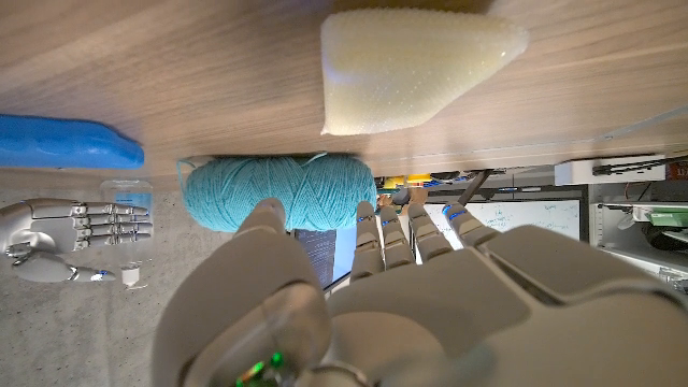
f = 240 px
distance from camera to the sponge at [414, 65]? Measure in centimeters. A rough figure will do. 10
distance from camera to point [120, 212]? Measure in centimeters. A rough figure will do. 51
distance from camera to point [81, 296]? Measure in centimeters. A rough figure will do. 77
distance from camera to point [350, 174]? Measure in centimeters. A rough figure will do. 33
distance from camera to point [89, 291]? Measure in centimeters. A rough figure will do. 79
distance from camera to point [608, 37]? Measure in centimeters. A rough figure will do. 11
